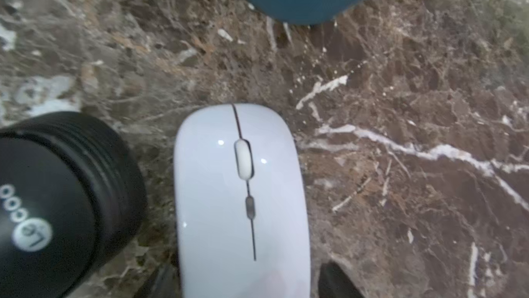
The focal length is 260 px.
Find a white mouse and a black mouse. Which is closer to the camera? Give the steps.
White mouse: pixel (245, 277), depth ≈ 10.2 cm
Black mouse: pixel (13, 212), depth ≈ 7.5 cm
Depths: 7.5 < 10.2
Answer: black mouse
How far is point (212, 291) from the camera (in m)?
0.10
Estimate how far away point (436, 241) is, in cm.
16.8
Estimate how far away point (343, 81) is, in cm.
15.0
